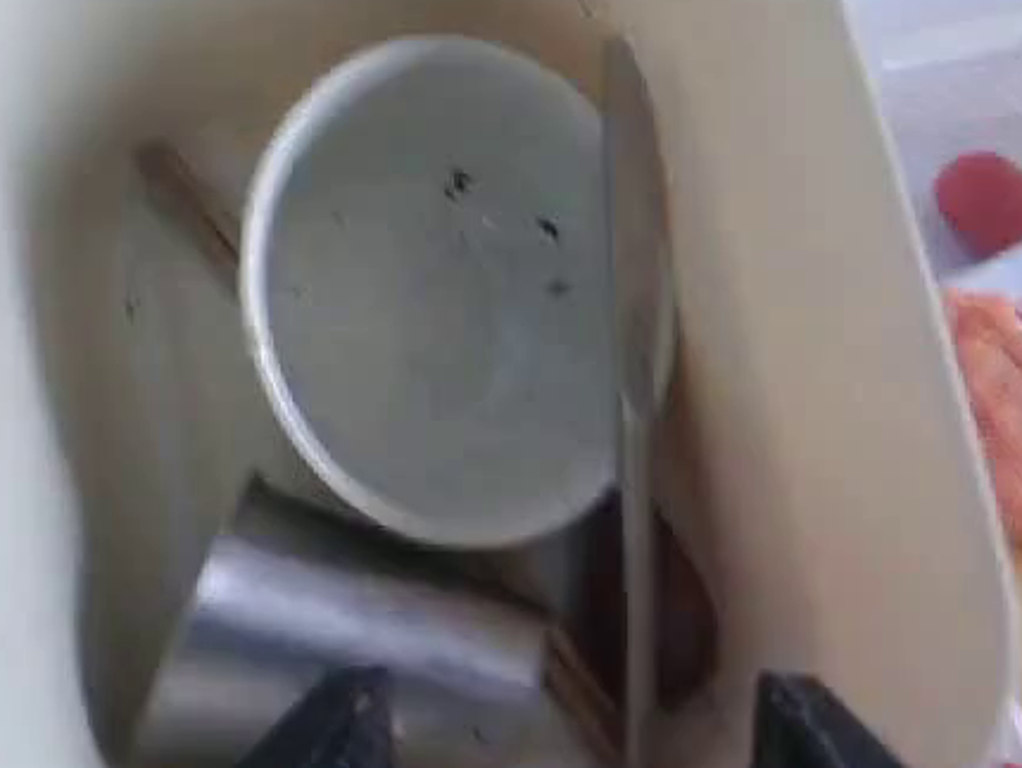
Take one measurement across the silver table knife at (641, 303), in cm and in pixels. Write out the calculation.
Actual size ≈ 17.5 cm
Edges: (633, 50), (654, 708)
Size in the image = √((654 - 633)² + (708 - 50)²) = 658 px
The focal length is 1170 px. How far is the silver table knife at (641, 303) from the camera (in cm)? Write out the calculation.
Distance = focal length · actual size / size in the image = 1170 · 17.5 / 658 = 31.1 cm
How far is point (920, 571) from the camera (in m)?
0.226
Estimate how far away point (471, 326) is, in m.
0.342
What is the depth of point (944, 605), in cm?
21.9
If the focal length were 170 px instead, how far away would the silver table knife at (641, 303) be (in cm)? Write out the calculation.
Distance = focal length · actual size / size in the image = 170 · 17.5 / 658 = 4.5 cm
